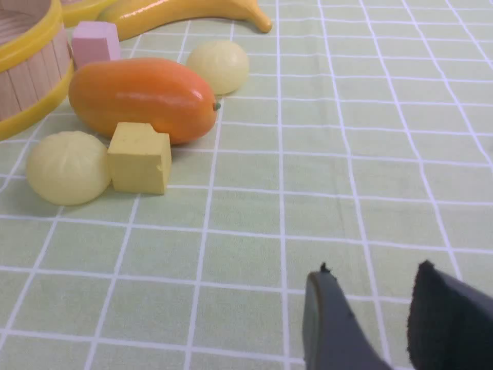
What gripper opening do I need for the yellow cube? Edge to edge, the yellow cube spans 4.3 cm.
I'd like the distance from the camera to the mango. The mango appears at a camera distance of 31.1 cm.
